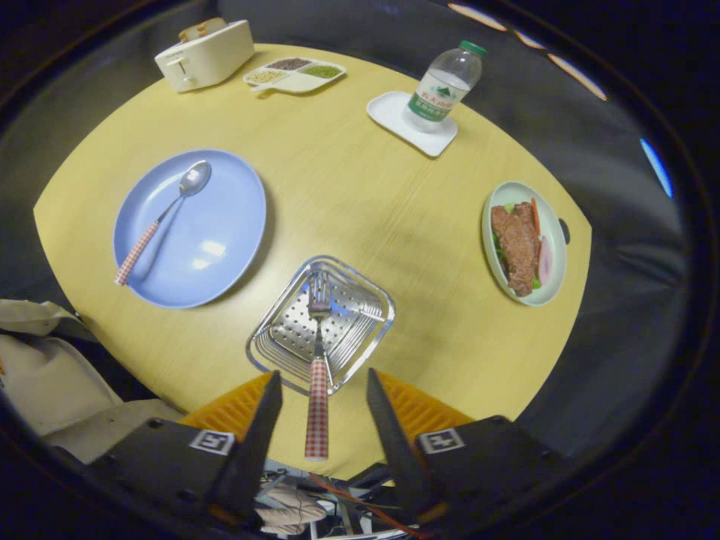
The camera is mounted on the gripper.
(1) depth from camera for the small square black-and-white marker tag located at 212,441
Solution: 52 millimeters
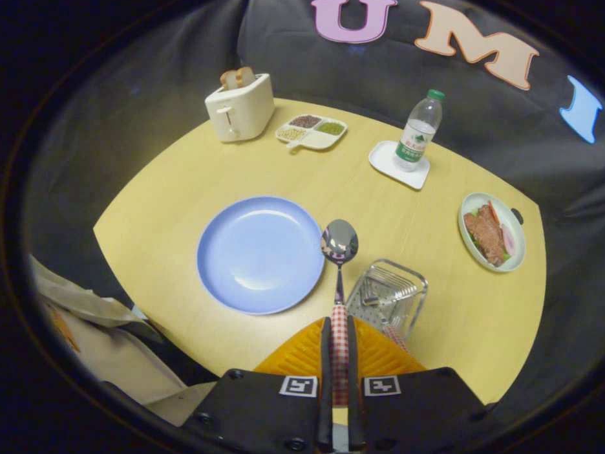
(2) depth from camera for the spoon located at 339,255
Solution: 203 millimeters
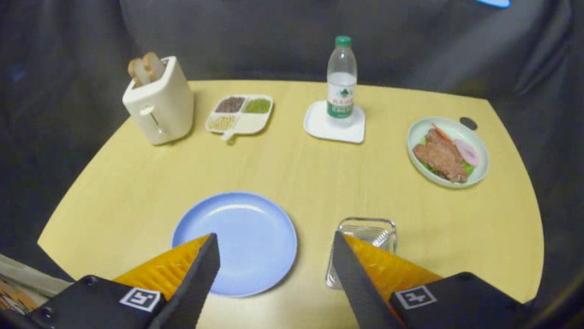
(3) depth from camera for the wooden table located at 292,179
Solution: 463 millimeters
